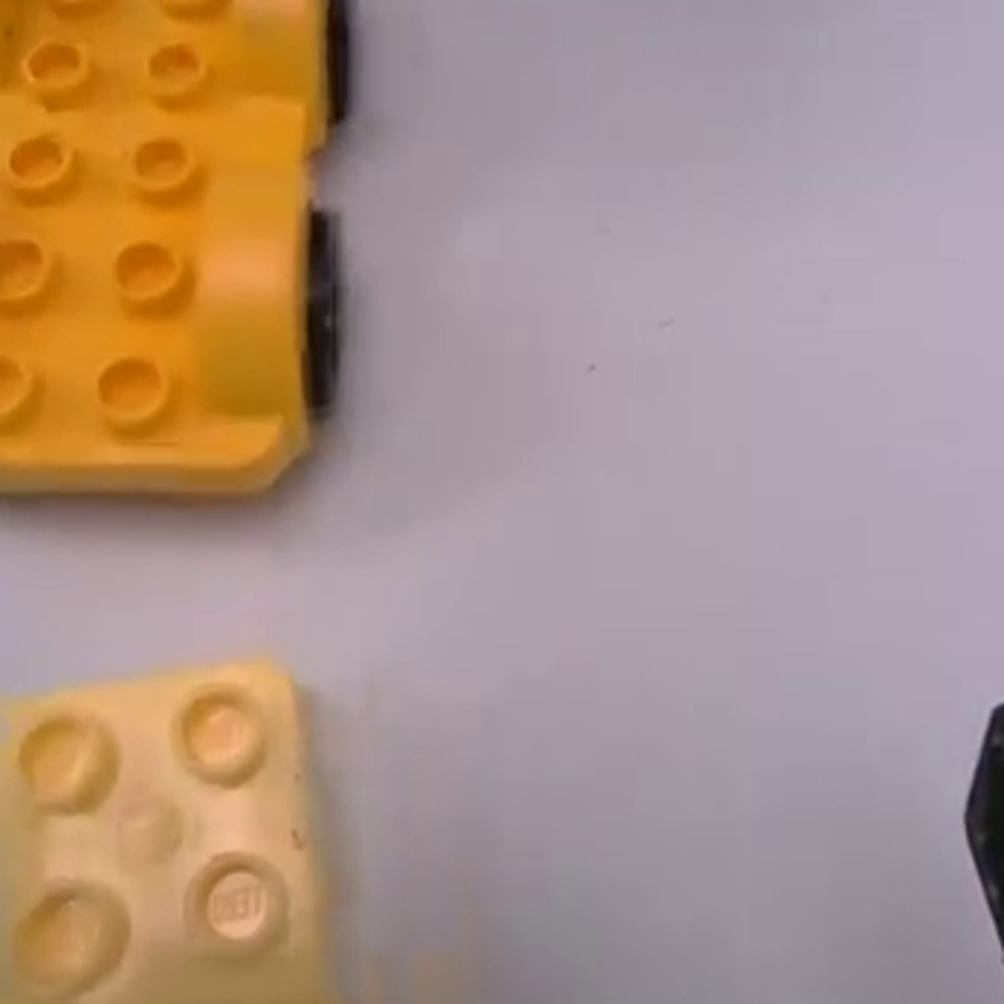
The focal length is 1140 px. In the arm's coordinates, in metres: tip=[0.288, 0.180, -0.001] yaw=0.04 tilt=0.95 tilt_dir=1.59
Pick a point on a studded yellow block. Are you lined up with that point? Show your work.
Studded yellow block: at (157, 901)
Where the gripper would land if lowered vertically: (415, 837)
Gap right in the picture ≈ -0.026 m
Gap up in the picture ≈ -0.008 m
Picture right, in the arm's axes = (cos(yaw), sin(yaw)) = (cos(0.04), sin(0.04)) = (0.999, 0.040)
Picture up, in the arm's axes = (-sin(yaw), cos(yaw)) = (-0.040, 0.999)
Move = gap right × picture right + gap up × picture up = -0.026 × (0.999, 0.040) + (-0.008) × (-0.040, 0.999) = (-0.026, -0.009) m
New position = tip + move = (0.288, 0.180) + (-0.026, -0.009) = (0.262, 0.171) m
Distance to move = √((-0.026)² + (-0.009)²) = 0.028 m
Lined up (within 0.02 m)? 0.028 ≥ 0.02, so no
